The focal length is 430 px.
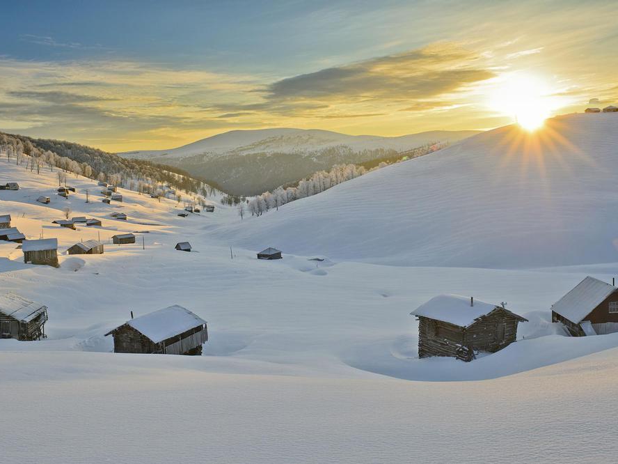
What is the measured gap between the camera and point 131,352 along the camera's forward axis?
2661cm

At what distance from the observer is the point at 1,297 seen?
31352 mm

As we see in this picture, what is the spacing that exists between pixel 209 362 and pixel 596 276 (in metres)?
47.6

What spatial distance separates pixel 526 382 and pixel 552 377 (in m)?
0.85

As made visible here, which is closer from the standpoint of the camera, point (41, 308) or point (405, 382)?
point (405, 382)

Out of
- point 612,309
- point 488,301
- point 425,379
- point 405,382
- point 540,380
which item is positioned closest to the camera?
point 540,380

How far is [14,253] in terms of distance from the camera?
57670 mm

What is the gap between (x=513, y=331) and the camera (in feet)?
90.3

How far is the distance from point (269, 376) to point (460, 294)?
3304cm

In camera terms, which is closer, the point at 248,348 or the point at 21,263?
the point at 248,348

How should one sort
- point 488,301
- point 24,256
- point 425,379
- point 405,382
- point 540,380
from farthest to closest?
point 24,256
point 488,301
point 425,379
point 405,382
point 540,380

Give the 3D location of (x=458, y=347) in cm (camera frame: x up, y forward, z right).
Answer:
(-713, 2647, 930)

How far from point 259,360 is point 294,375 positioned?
22.8ft

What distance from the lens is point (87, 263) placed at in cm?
5545

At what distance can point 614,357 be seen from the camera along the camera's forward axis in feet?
47.3

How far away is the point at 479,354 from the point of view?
26358 millimetres

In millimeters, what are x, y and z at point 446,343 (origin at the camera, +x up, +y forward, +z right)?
(-7021, 26874, 8655)

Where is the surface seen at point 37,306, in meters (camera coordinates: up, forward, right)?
(-5.64, 32.54, -20.63)

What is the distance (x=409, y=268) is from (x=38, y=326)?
46030 mm

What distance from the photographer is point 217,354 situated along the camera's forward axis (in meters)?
28.9

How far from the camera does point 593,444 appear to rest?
20.9 ft

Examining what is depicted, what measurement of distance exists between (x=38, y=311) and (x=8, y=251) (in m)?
36.3

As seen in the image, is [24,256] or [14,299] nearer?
[14,299]
